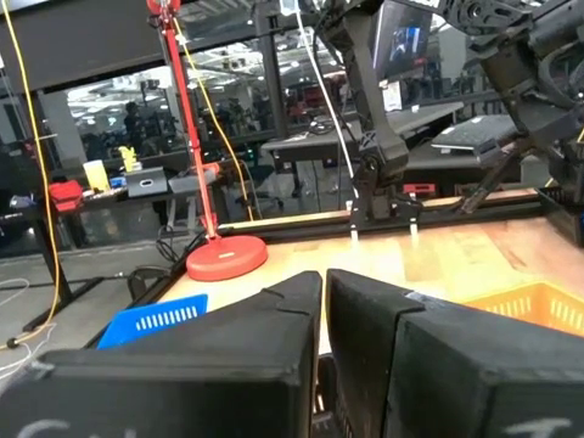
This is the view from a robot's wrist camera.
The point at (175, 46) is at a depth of 26 in.
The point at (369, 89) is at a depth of 27 in.
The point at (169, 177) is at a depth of 76 in.
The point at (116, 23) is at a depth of 108 in.
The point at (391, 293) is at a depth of 3 in.
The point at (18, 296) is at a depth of 108 in.
